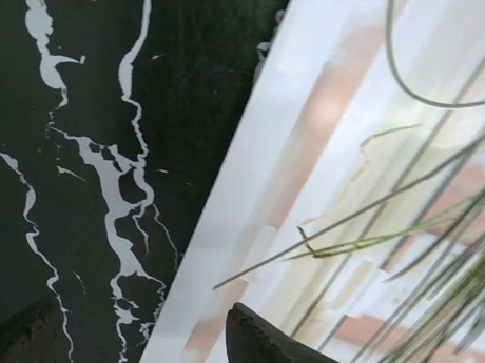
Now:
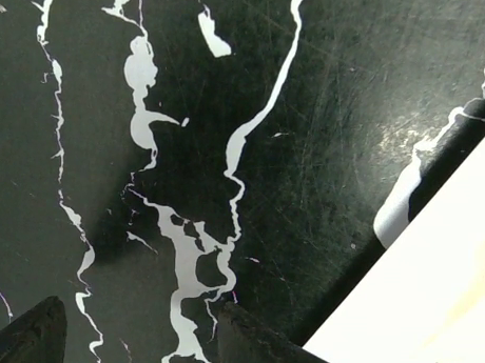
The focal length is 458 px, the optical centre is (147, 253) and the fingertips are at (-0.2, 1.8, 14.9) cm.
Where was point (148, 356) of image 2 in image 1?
[98, 282]
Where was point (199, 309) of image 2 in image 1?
[130, 227]
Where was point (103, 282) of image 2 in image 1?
[47, 218]
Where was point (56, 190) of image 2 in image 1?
out of view
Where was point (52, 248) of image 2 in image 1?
out of view
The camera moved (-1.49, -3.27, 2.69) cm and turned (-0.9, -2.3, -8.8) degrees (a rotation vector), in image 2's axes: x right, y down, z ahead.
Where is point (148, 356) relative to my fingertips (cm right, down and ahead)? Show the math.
Match in image 1: (98, 282)
Lens distortion: small
Without the rotation = (98, 282) rotated by (0.9, 2.3, 8.8) degrees = (113, 268)
Shift in y = 268 - 356 = -88 px
Pixels from centre = 268 - 253 = 15 px
Depth = (focal length * move down - pixels from centre * move ahead) / shift = (458 * (-3.27) - 15 * 2.69) / (-88) = (-1497.66 - 40.35) / (-88) = -1538.01 / (-88) = 17.5 cm
Right of the camera = (x - centre x) * depth / focal length = (148 - 147) * 17.5 / 458 = 0.0 cm
Down from the camera = (y - centre y) * depth / focal length = (356 - 253) * 17.5 / 458 = 3.9 cm
Offset = (right, down, depth) - fingertips = (0.0, 3.9, 17.5) - (-0.2, 1.8, 14.9) = (0.2, 2.1, 2.6) cm
Between the fingers? no
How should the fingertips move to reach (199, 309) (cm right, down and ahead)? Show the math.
Match in image 1: (130, 227)
Lens distortion: small
Without the rotation = (130, 227) rotated by (0.9, 2.3, 8.8) degrees = (153, 219)
Shift in y = 219 - 309 = -90 px
Pixels from centre = 219 - 253 = -34 px
Depth = (focal length * move down - pixels from centre * move ahead) / shift = (458 * (-3.27) - (-34) * 2.69) / (-90) = (-1497.66 - (-91.46)) / (-90) = -1406.2 / (-90) = 15.6 cm
Right of the camera = (x - centre x) * depth / focal length = (199 - 147) * 15.6 / 458 = 1.8 cm
Down from the camera = (y - centre y) * depth / focal length = (309 - 253) * 15.6 / 458 = 1.9 cm
Offset = (right, down, depth) - fingertips = (1.8, 1.9, 15.6) - (-0.2, 1.8, 14.9) = (2.0, 0.1, 0.7) cm
Between the fingers? maybe
